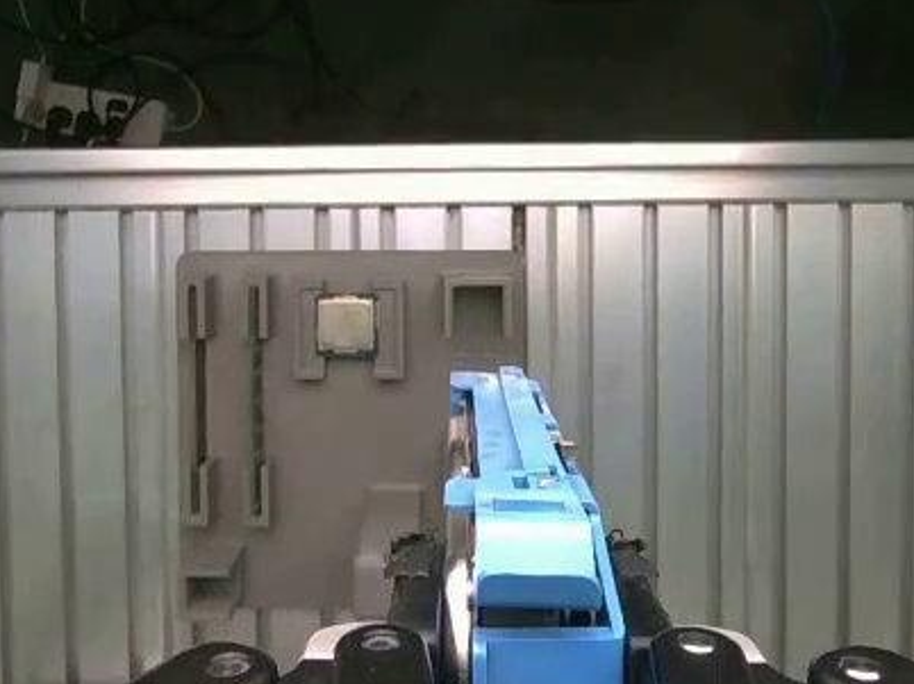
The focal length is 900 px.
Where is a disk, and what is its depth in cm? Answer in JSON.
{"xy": [508, 448], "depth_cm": 17.0}
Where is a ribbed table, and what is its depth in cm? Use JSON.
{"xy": [860, 414], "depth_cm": 54.7}
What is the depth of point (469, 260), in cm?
53.6
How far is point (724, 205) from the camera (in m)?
0.543
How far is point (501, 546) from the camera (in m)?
0.128
